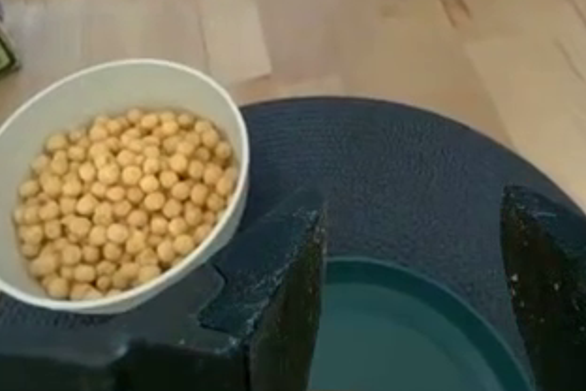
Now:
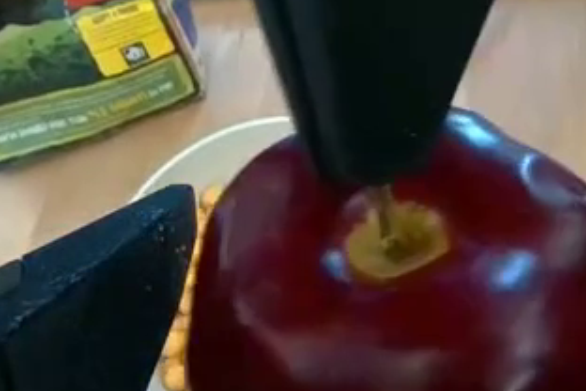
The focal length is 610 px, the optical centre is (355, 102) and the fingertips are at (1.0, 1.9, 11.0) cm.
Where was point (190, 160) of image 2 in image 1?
[16, 126]
